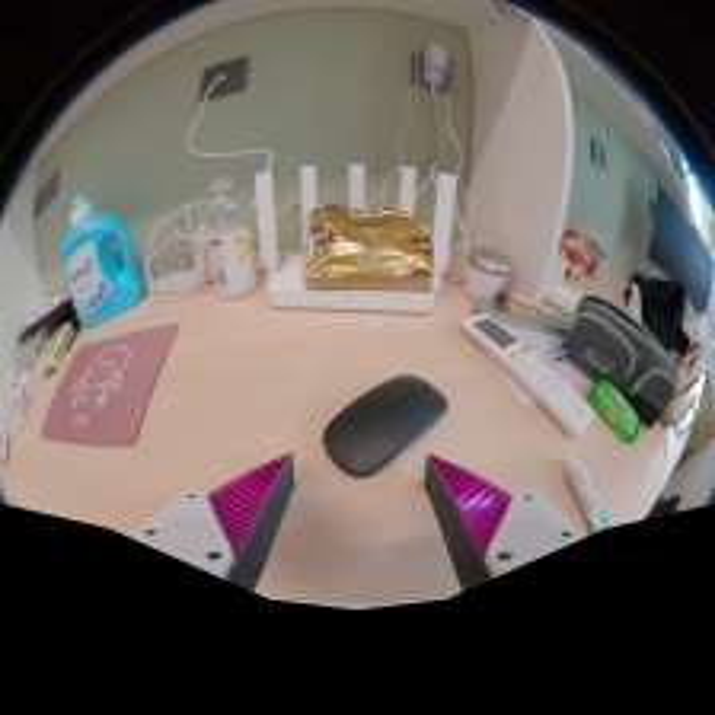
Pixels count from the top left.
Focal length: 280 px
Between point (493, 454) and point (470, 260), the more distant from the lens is point (470, 260).
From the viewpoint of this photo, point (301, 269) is 0.38 m away.
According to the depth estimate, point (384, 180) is 0.43 m from the camera.
